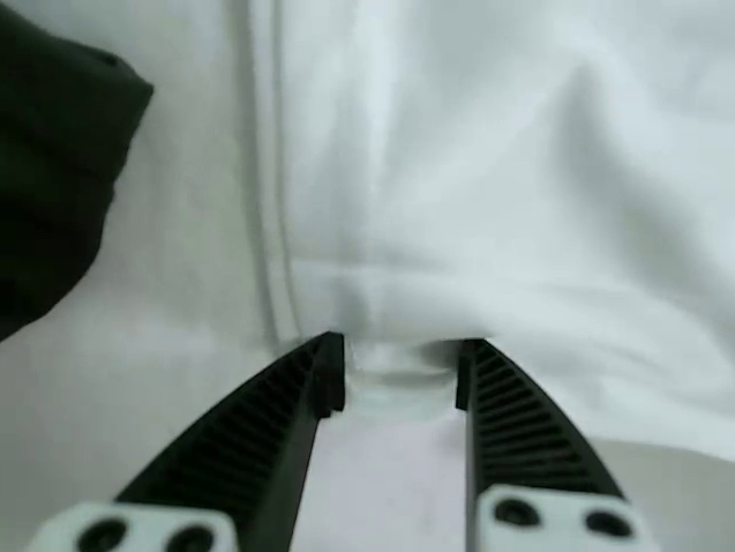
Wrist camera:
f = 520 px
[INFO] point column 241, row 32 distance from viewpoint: 9.7 cm.
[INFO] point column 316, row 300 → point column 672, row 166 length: 8.1 cm.
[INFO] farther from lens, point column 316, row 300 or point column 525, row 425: Point column 316, row 300.
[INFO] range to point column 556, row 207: 11.3 cm.
